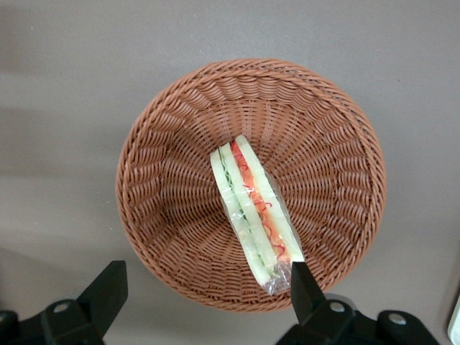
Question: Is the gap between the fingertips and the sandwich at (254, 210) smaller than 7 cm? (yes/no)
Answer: No

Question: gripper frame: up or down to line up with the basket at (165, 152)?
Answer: Up

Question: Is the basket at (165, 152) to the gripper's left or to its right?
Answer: Left

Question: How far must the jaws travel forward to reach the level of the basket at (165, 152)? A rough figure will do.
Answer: 18 cm

